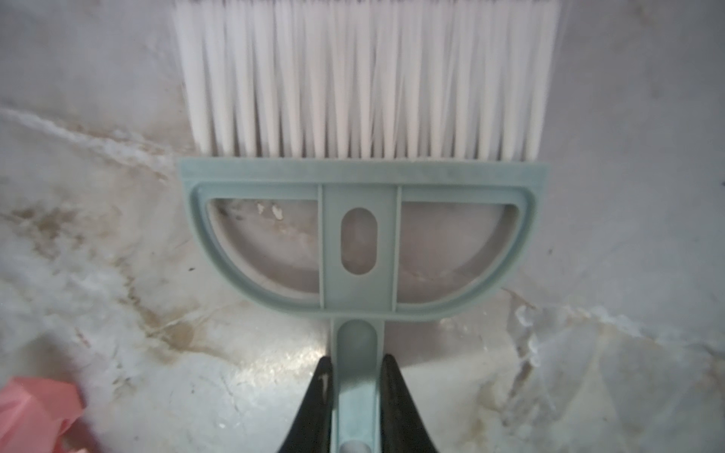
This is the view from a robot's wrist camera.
Q: Determine whether the spot at (529, 389) is positioned at a distance of less than 5 centimetres from the camera.
A: No.
Q: Which is further off, the spot at (272, 414) or the spot at (542, 147)?
A: spot at (272, 414)
Q: Tell me the distance from the camera to the spot at (167, 177). Give it in cm.
A: 8.8
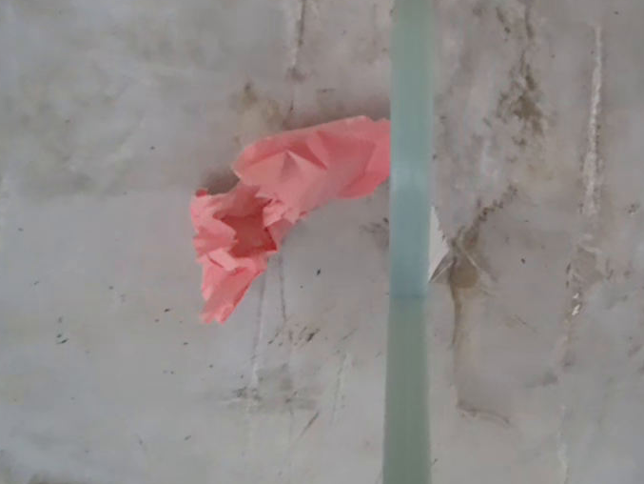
Q: Determine whether the spot at (259, 375) is positioned at a distance of less than 11 centimetres from the camera.
A: No.
Q: Which is further off, the spot at (583, 35) or the spot at (36, 51)?
A: spot at (583, 35)
Q: Tell me the distance from the camera to the spot at (335, 478). Give it in cm.
A: 23.2
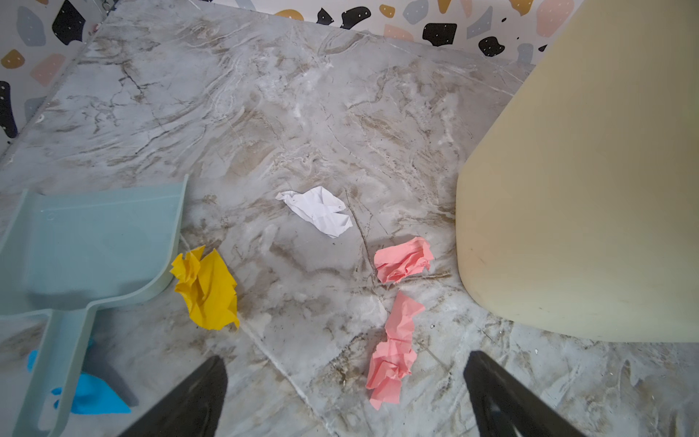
Q: Determine whether the spot at (86, 273) is positioned at a distance of less than 37 centimetres from the camera.
A: Yes.
Q: Which is further off, the spot at (496, 322) or the spot at (93, 66)?
A: spot at (93, 66)
Q: Tell me the distance from the camera to the spot at (165, 52). Give it in cm.
A: 31.6
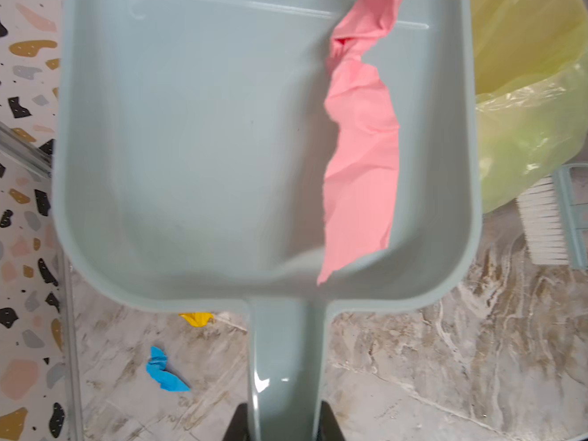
Q: Determine whether the spot at (336, 1) is positioned at a distance of less than 5 centimetres from the camera.
A: No.
Q: Which is further off, the spot at (559, 206) or the spot at (192, 70)?
A: spot at (559, 206)
Q: Tell me the distance from the camera to the spot at (392, 137). Give it in cm.
A: 11.4
